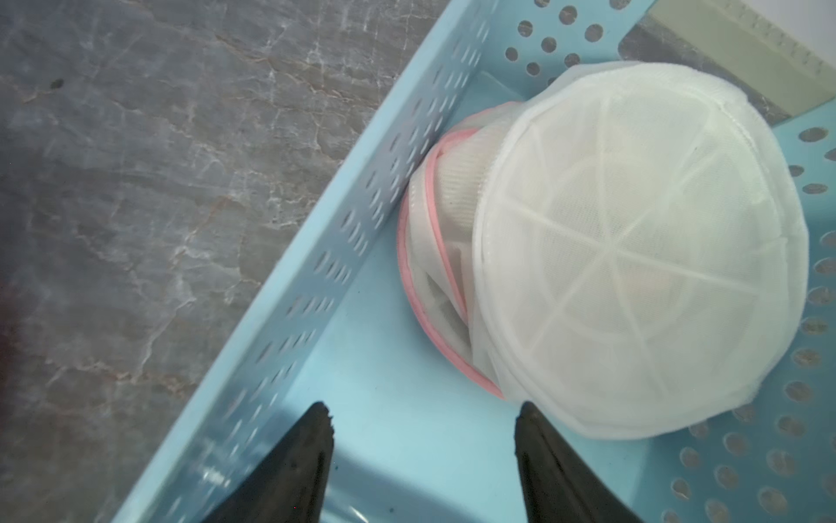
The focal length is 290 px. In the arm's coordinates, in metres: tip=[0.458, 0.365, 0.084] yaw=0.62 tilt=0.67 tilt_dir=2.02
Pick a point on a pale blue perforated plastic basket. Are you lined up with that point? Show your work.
Pale blue perforated plastic basket: at (329, 340)
Spot straight below the gripper: (406, 381)
Error right in the image ≈ -0.040 m
Error up in the image ≈ 0.019 m
Image right, in the arm's axes = (cos(yaw), sin(yaw)) = (cos(0.62), sin(0.62)) = (0.814, 0.581)
Image up, in the arm's axes = (-sin(yaw), cos(yaw)) = (-0.581, 0.814)
Move = error right · image right + error up · image up = -0.040 · (0.814, 0.581) + 0.019 · (-0.581, 0.814) = (-0.044, -0.008) m
Target = tip + move = (0.458, 0.365) + (-0.044, -0.008) = (0.414, 0.357) m
Distance to move = √((-0.044)² + (-0.008)²) = 0.045 m
Lined up (within 0.02 m)? 0.045 ≥ 0.02, so no
